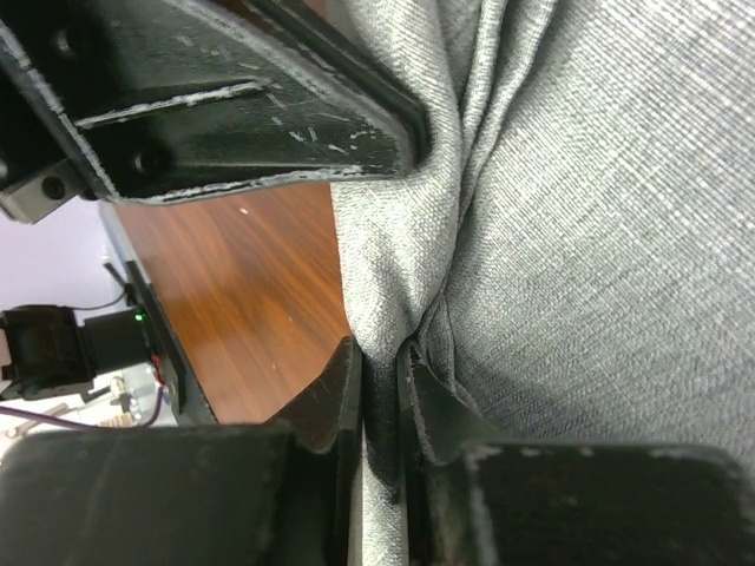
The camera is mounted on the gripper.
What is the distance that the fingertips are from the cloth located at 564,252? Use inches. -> 2.6
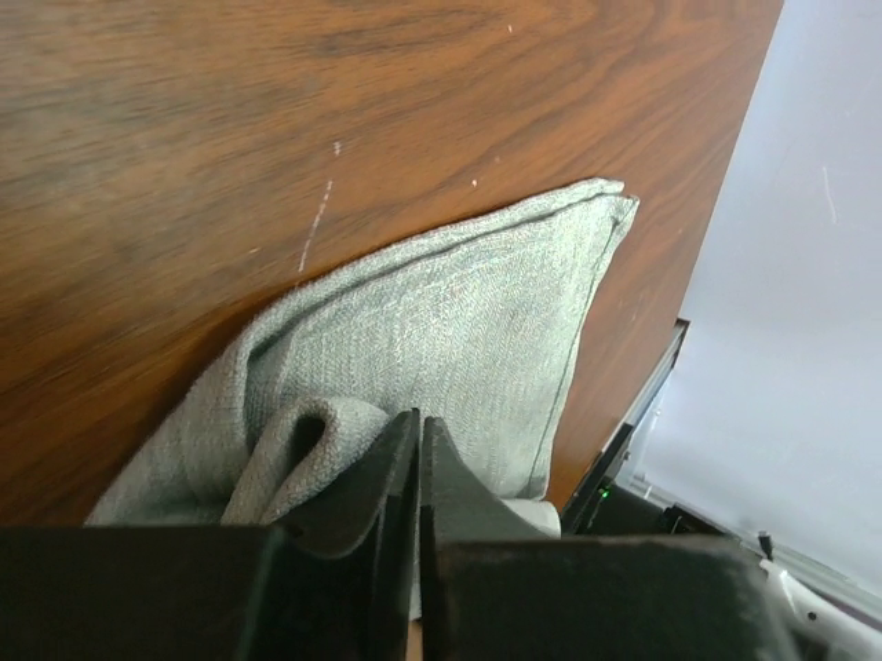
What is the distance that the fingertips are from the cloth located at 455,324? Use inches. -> 1.3
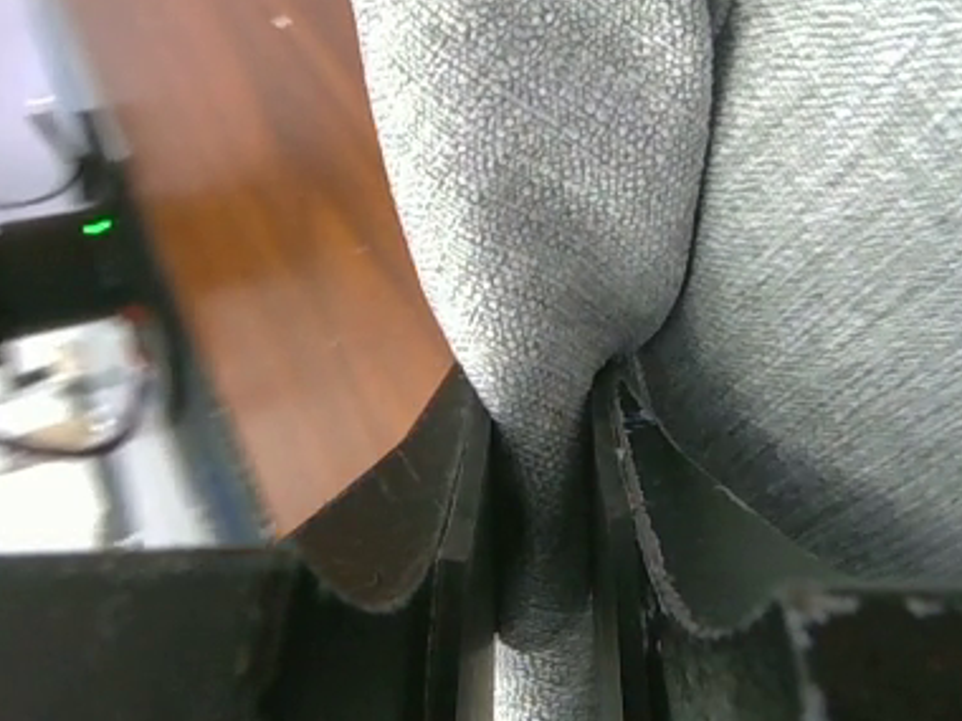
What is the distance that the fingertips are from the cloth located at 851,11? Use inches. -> 2.9
